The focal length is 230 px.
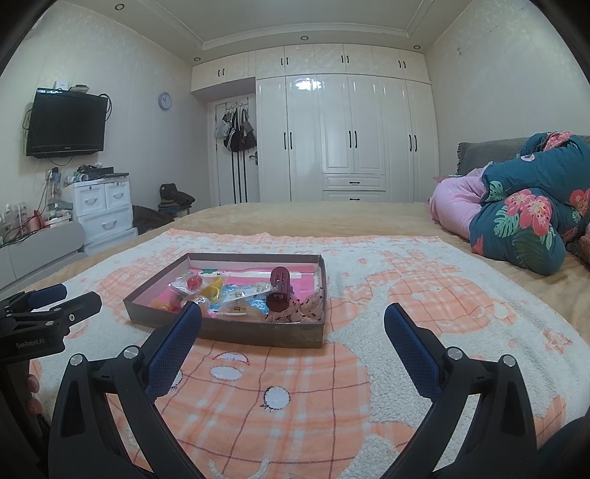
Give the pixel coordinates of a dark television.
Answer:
(66, 123)

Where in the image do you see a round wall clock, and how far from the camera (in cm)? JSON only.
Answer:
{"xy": [165, 100], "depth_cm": 204.4}

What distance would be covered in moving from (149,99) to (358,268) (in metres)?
2.749

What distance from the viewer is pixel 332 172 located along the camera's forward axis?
8.723ft

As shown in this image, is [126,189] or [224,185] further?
[224,185]

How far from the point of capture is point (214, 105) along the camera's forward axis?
9.991ft

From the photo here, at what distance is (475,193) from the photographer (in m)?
0.644

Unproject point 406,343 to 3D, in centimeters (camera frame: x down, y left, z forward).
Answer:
(4.2, -4.7, 7.9)

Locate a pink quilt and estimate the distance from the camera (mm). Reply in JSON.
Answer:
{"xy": [457, 203], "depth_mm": 681}

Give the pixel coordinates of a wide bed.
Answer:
[332,221]

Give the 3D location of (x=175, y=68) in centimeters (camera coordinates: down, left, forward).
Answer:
(-232.3, 156.1, 203.7)

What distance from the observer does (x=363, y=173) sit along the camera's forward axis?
2603 millimetres

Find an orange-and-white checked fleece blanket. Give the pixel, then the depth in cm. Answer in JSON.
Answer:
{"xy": [369, 295], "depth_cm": 35.2}

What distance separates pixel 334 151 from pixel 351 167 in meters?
0.284

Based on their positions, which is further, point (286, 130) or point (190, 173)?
point (190, 173)

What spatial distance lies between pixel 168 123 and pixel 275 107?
1372mm

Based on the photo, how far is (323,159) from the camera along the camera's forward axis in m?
2.631

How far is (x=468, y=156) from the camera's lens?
4.910 feet

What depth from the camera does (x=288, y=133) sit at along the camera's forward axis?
259.0cm

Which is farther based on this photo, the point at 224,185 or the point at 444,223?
the point at 224,185

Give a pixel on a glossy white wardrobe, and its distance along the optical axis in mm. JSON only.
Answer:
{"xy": [347, 136], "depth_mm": 2508}

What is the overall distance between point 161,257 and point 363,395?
0.597 m

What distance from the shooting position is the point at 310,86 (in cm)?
237.1
